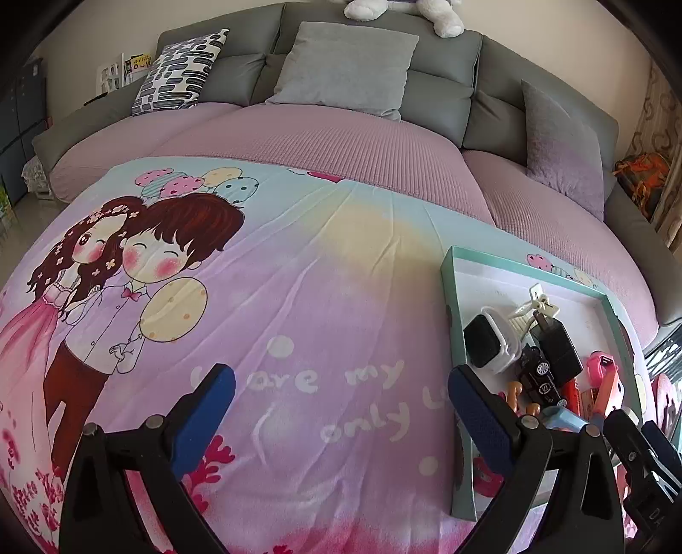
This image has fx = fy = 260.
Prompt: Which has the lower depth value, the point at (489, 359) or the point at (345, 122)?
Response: point at (489, 359)

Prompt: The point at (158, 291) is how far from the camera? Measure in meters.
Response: 0.194

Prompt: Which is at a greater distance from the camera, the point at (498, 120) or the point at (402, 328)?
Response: point at (498, 120)

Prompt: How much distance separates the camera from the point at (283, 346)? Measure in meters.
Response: 0.183

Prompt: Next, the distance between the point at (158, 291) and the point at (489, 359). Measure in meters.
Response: 0.281

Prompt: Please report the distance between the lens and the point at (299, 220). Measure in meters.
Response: 0.270

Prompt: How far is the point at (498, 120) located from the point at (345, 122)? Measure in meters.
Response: 0.568

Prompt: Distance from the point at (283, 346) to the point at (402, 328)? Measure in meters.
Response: 0.094

